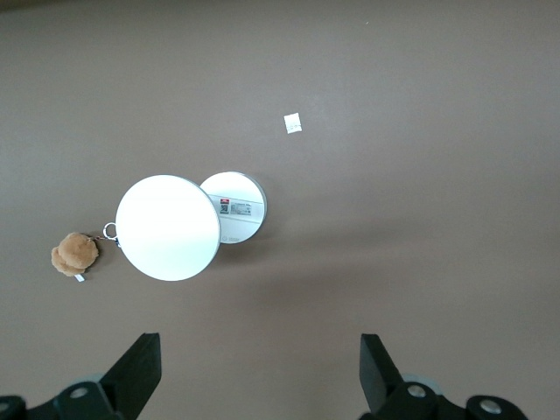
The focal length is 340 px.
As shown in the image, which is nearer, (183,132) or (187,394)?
(183,132)

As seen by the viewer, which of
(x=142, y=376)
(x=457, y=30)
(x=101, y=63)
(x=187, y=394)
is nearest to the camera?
(x=142, y=376)

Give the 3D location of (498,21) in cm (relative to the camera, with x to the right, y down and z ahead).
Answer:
(33.3, -29.7, 51.9)

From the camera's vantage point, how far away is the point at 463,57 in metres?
0.53

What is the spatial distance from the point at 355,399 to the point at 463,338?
0.22 m

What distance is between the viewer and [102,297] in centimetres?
62.4

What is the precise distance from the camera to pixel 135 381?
0.411ft

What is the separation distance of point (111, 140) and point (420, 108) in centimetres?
52.1

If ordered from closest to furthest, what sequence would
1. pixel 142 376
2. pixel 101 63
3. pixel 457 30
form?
pixel 142 376, pixel 457 30, pixel 101 63

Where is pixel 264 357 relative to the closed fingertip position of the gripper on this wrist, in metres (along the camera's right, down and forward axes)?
(-0.023, 0.202, 0.457)

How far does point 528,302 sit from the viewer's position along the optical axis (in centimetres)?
57.7

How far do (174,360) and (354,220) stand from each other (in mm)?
423

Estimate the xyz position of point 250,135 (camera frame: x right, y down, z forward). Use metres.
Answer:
(-0.054, -0.131, 0.566)

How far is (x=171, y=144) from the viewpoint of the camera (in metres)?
0.58

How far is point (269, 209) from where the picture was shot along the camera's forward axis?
22.93 inches

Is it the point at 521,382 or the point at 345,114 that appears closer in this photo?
the point at 345,114

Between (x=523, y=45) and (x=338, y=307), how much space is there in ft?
1.69

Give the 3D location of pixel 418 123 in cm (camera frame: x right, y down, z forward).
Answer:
(22.1, -14.6, 54.8)

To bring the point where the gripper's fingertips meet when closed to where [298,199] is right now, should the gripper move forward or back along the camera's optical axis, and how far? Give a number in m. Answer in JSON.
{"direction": "forward", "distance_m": 0.413}

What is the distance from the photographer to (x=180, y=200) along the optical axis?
0.36m

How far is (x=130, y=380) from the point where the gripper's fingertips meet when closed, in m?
0.06

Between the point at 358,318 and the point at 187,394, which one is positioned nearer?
the point at 358,318

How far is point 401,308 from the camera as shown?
592 mm

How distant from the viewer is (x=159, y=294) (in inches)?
24.27

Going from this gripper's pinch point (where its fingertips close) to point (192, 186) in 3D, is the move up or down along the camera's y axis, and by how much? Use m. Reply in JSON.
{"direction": "up", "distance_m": 0.091}

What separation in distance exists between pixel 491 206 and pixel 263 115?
0.41 metres

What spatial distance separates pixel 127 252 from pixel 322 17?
1.487ft
